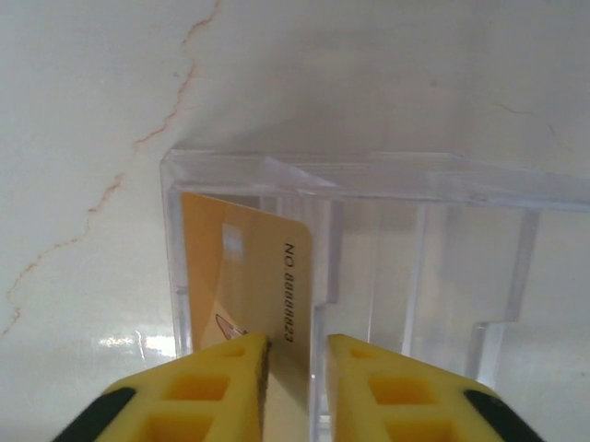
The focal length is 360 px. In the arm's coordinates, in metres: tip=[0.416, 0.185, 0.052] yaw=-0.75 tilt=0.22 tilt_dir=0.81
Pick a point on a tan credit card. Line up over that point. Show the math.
Tan credit card: at (249, 255)
Where the gripper would land: (298, 350)
Error right in the picture: about -0.012 m
Error up in the picture: about 0.026 m
Picture right, in the arm's axes = (cos(yaw), sin(yaw)) = (cos(-0.75), sin(-0.75)) = (0.732, -0.682)
Picture up, in the arm's axes = (-sin(yaw), cos(yaw)) = (0.682, 0.732)
Move = error right * picture right + error up * picture up = -0.012 * (0.732, -0.682) + 0.026 * (0.682, 0.732) = (0.009, 0.027) m
New position = tip + move = (0.416, 0.185) + (0.009, 0.027) = (0.425, 0.212) m
Distance to move = sqrt(0.009^2 + 0.027^2) = 0.028 m
Already lined up (within 0.02 m)? 0.028 >= 0.02, so no
